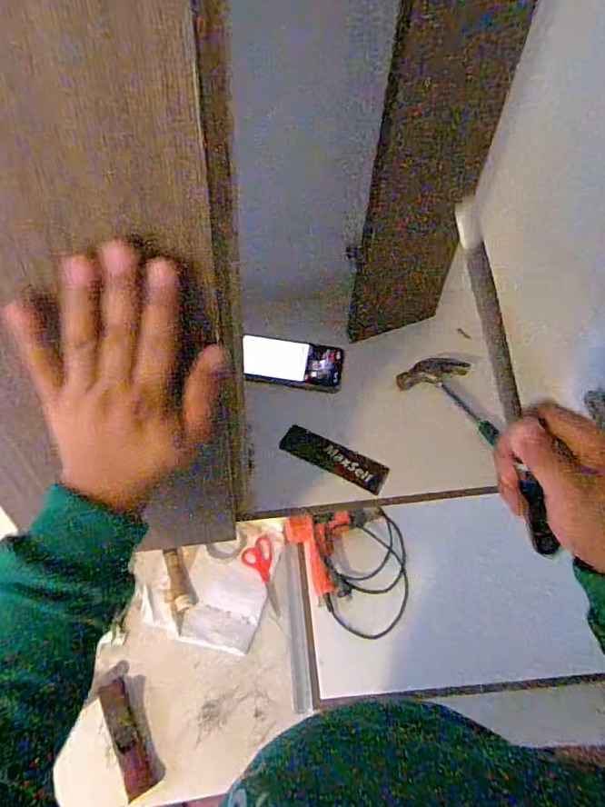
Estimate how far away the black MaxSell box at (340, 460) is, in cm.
62.9
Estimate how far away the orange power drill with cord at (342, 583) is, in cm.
112.7
